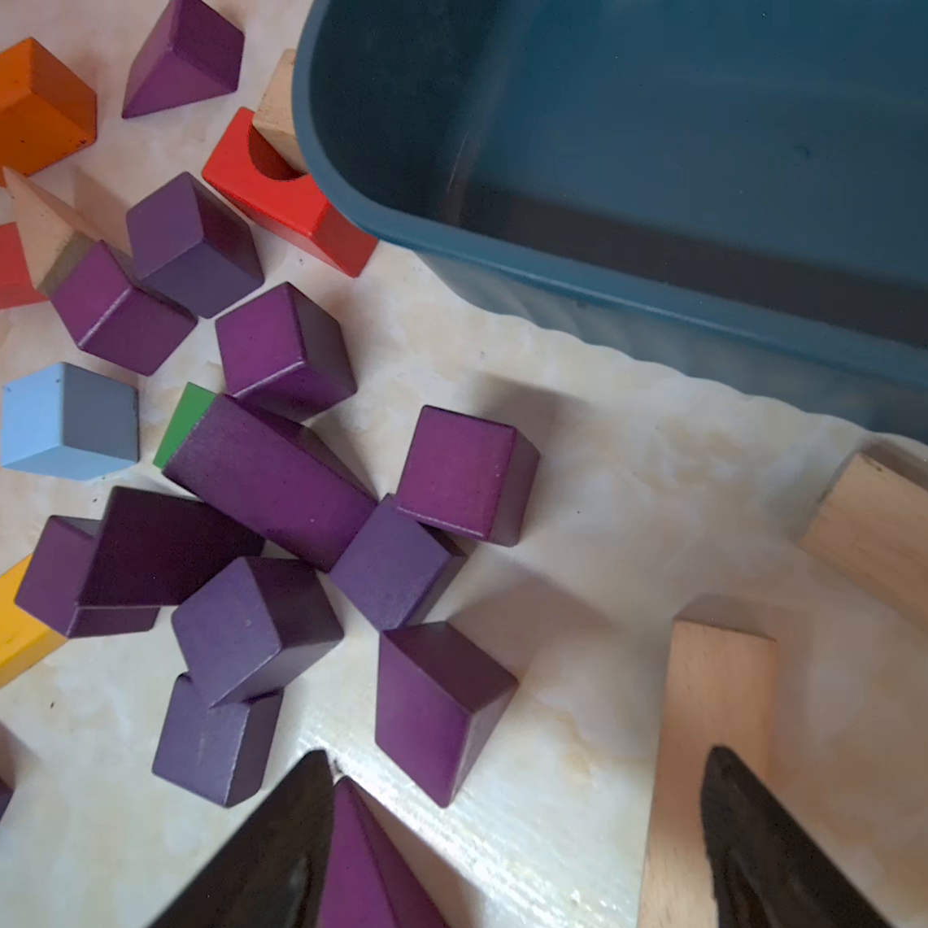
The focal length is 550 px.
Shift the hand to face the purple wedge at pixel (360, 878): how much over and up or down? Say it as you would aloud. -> left by forty-two millimetres, then down by seventy-four millimetres
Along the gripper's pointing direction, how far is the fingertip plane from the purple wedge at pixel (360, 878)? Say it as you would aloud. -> twenty-five millimetres
